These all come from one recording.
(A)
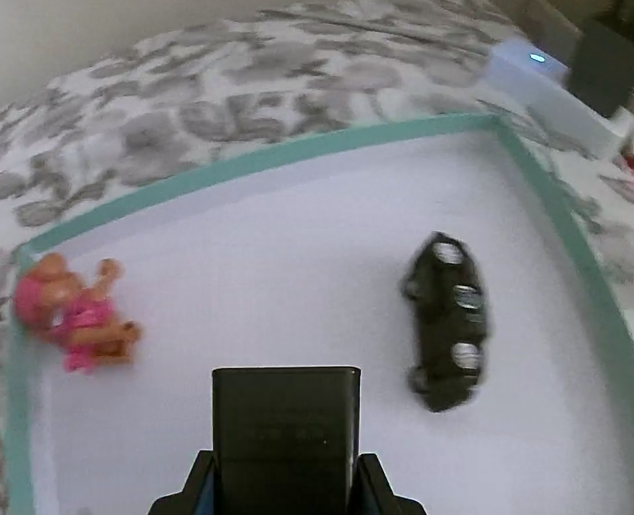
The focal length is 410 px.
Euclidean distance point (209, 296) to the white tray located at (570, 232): 18.6 cm.
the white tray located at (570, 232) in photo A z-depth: 18.0 cm.
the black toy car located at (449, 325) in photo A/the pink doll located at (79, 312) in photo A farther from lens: The pink doll.
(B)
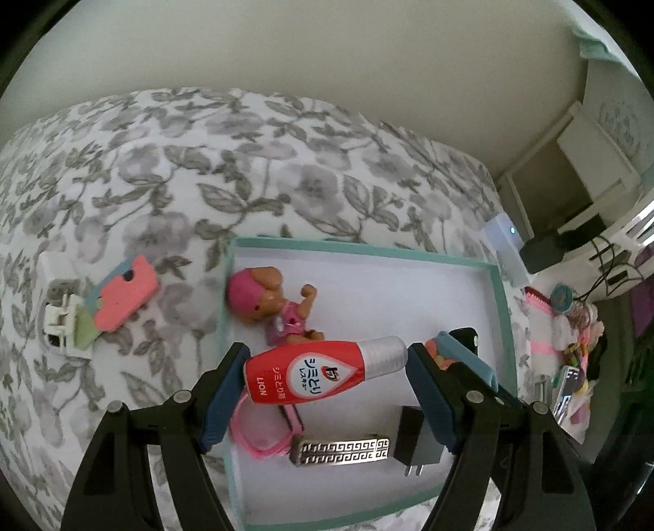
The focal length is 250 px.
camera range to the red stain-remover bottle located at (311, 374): 10.2 cm.
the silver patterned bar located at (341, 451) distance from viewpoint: 14.7 cm.
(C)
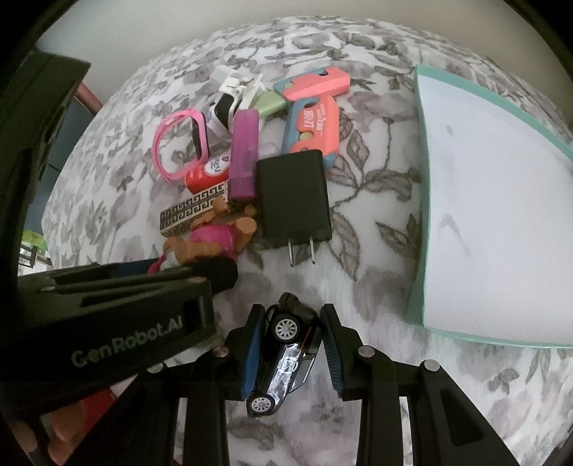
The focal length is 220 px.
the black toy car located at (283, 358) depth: 9.6 cm.
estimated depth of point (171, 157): 19.5 cm.
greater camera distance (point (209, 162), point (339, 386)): Point (209, 162).
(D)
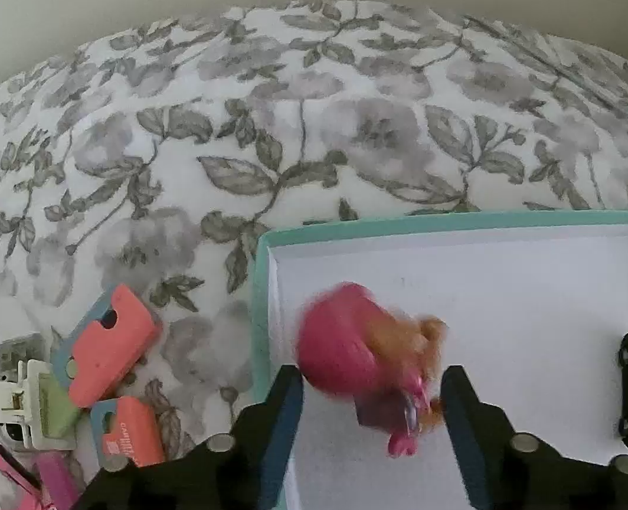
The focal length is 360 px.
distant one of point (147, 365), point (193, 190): Point (193, 190).
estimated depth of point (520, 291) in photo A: 18.8 cm.
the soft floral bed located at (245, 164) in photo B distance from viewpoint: 23.2 cm.
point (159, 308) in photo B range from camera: 17.5 cm.
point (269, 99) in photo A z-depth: 26.9 cm.
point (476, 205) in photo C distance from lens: 11.5 cm.
